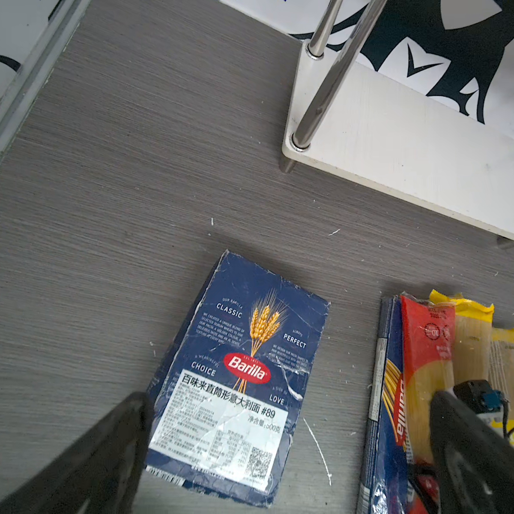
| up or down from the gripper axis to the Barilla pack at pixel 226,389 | down |
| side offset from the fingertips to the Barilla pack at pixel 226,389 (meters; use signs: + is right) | -0.055 |
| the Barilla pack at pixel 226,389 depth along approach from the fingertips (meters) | 0.122 |
